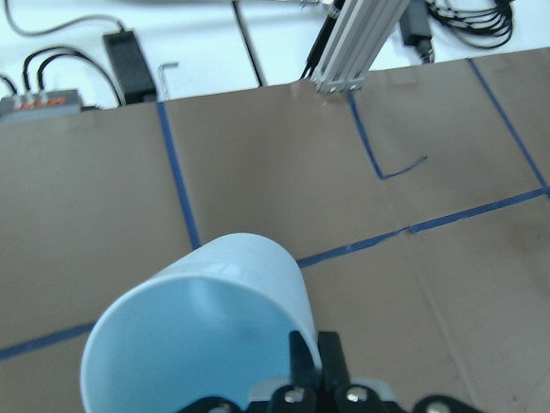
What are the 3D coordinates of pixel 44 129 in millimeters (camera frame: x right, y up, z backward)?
(-256, 86, -494)

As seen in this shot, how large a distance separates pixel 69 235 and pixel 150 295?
0.300 m

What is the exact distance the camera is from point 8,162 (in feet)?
1.547

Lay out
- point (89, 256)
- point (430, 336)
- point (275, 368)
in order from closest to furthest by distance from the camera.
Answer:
1. point (275, 368)
2. point (89, 256)
3. point (430, 336)

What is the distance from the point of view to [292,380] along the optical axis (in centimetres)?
12.6

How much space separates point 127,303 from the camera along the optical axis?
0.178m

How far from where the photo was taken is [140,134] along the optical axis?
0.515 m

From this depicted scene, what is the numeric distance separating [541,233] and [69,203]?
1.918 feet

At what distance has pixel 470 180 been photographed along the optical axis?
590mm

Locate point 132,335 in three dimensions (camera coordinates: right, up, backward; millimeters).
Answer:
(-60, -54, -186)

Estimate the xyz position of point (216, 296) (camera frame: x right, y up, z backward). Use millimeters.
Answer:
(-29, -45, -222)

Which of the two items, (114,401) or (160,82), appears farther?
(160,82)

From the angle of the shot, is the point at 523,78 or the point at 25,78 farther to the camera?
the point at 523,78

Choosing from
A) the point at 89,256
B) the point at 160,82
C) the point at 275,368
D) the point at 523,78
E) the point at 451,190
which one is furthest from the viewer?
the point at 523,78

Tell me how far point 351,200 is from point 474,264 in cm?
17.2

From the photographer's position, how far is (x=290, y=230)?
0.506m

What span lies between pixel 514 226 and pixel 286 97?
1.142 feet

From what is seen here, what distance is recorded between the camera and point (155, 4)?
0.694m

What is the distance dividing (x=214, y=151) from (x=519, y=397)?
444 mm

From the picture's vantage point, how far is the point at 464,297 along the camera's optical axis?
51.6 cm

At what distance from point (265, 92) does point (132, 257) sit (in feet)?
0.884

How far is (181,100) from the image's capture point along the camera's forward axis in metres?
0.544

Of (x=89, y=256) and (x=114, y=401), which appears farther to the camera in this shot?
(x=89, y=256)
